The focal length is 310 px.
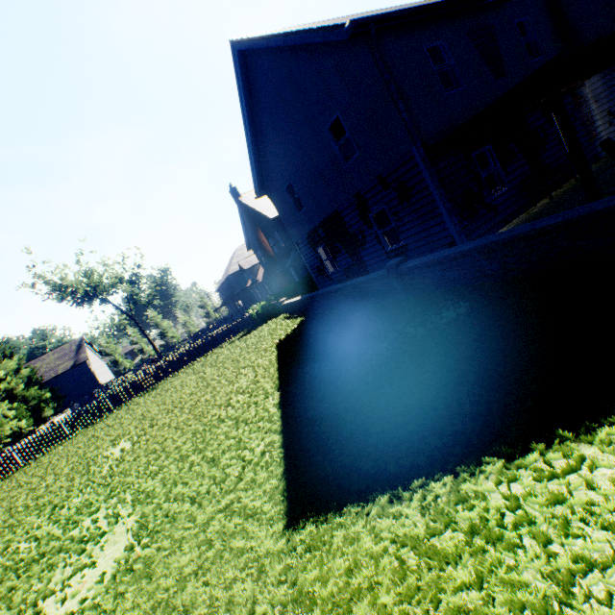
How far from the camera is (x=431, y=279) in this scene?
7.34 meters

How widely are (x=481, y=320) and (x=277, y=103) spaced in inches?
497

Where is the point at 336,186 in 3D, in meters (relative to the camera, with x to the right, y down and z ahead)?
(1.19, -4.90, 12.50)

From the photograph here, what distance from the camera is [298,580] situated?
2332 mm

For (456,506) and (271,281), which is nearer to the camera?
(456,506)

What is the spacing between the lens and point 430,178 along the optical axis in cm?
895

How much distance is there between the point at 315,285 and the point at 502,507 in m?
21.3

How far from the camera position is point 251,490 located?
3.70 m

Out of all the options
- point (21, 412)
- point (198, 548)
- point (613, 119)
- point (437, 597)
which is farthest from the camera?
point (21, 412)

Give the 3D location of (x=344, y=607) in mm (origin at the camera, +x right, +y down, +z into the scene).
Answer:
(239, 1940, 1986)

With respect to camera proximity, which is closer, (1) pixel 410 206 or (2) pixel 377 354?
(2) pixel 377 354

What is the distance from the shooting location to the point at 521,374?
3.21 m

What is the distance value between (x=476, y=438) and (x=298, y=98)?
13.0 m

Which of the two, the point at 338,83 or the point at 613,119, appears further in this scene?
the point at 613,119

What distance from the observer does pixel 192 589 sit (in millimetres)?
2787

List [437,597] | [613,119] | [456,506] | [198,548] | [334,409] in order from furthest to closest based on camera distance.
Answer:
[613,119]
[334,409]
[198,548]
[456,506]
[437,597]

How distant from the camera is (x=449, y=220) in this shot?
9.09m

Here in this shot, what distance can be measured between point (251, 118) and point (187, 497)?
15.7m

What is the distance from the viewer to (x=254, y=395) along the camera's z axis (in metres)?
7.08

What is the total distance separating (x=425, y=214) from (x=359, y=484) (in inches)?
347

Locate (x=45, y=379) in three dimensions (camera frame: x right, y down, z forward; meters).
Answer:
(-40.66, 11.12, 47.75)

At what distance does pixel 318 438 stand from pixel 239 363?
861cm

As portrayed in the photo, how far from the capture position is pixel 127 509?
16.8ft
